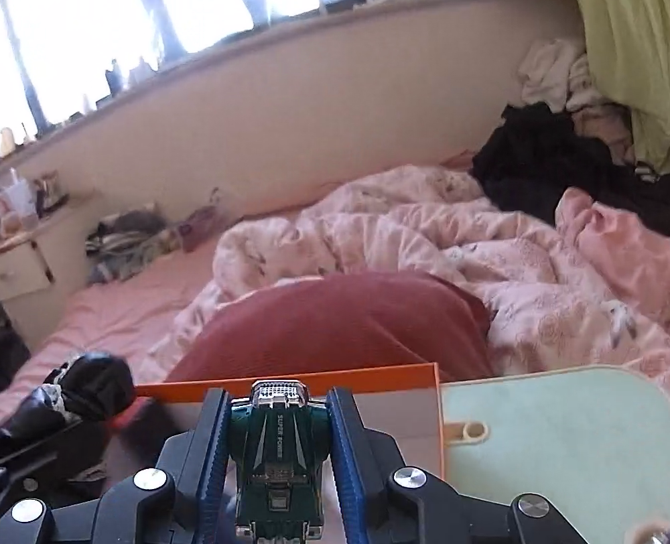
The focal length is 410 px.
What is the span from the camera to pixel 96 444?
0.134 metres

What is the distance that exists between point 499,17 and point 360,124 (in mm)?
575

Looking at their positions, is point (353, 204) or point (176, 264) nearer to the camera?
point (353, 204)

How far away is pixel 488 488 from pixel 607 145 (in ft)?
3.230

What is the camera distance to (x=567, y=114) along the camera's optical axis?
964 millimetres

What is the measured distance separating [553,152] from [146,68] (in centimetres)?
128.3

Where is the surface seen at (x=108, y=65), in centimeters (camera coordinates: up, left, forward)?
(79.7, 81.6, 125.0)

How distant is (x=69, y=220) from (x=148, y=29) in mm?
752

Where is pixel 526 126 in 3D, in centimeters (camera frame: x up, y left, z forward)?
(38.9, -52.0, 98.0)

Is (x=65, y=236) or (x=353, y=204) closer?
(x=353, y=204)

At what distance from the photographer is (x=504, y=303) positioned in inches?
18.42

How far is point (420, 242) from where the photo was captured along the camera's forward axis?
23.64 inches

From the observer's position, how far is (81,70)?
1264 millimetres

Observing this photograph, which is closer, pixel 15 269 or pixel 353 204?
pixel 353 204

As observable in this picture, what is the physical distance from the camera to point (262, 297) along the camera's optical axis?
44.8 cm

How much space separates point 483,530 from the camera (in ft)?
0.216

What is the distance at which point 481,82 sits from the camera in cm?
111.9

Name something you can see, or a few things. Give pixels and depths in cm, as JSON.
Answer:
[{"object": "green toy car", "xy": [277, 458], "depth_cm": 9.7}, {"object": "pale green desk", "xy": [580, 441], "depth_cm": 22.7}]
